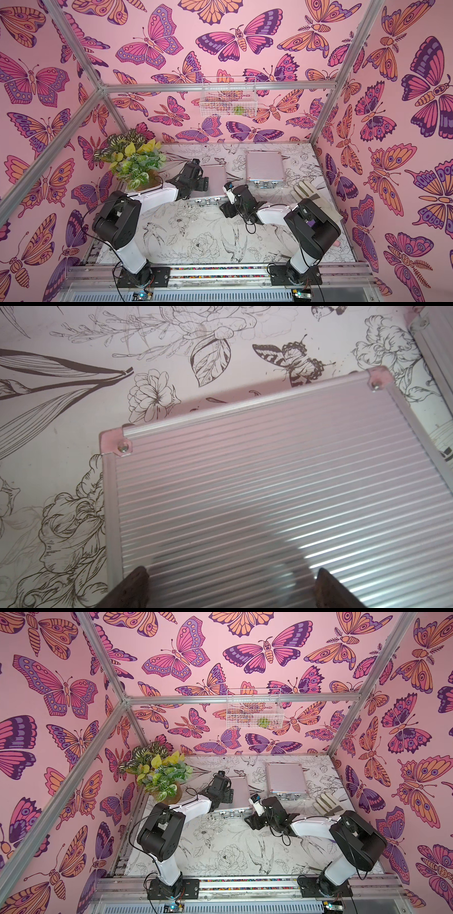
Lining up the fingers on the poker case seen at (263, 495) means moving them 0.02 metres to the right and 0.02 metres up.
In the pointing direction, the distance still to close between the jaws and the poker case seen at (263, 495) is 0.04 metres.
